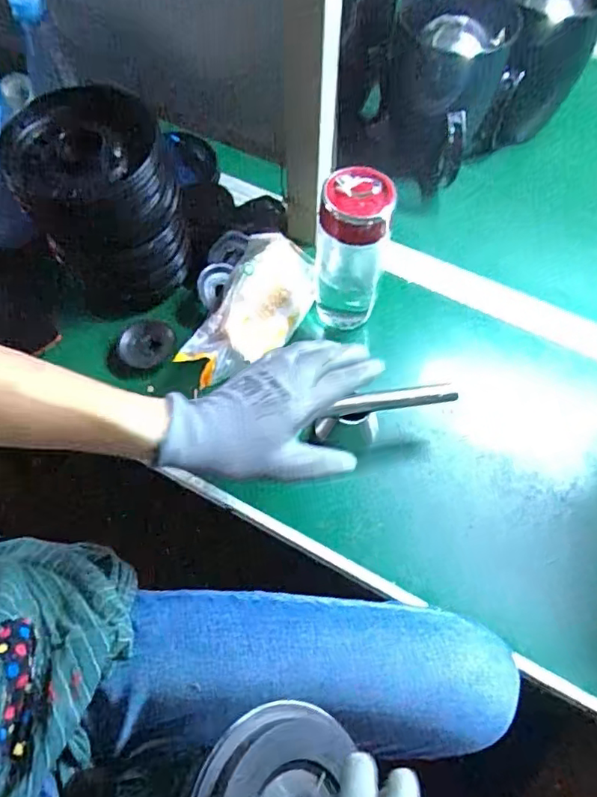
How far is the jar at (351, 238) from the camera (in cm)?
58.3
